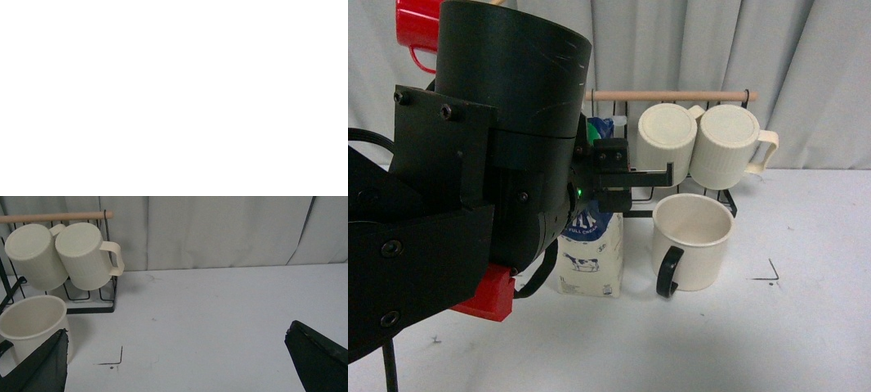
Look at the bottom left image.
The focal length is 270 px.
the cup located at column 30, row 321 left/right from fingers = Left 7.5 in
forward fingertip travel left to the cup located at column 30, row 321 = 9.8 in
